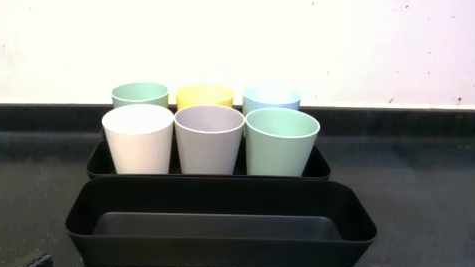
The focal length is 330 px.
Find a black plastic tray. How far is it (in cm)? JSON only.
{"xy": [275, 224], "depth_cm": 33.3}
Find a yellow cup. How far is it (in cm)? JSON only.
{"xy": [202, 94], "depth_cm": 44.1}
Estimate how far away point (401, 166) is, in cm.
43.7
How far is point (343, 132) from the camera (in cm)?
51.9
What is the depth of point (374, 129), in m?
0.52
